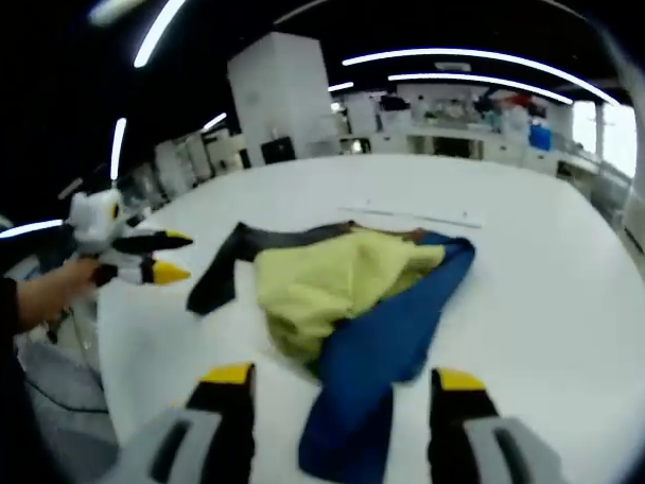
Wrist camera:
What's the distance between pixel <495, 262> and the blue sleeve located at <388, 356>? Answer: about 21.5 cm
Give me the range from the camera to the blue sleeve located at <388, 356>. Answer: about 14.6 cm
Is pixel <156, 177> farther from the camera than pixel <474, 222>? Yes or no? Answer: yes
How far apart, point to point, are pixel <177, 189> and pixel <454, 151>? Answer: about 589.4 cm
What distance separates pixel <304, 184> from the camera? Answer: about 73.1 cm
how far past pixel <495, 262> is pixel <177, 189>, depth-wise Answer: about 448.3 cm
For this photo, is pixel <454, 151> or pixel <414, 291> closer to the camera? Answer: pixel <414, 291>
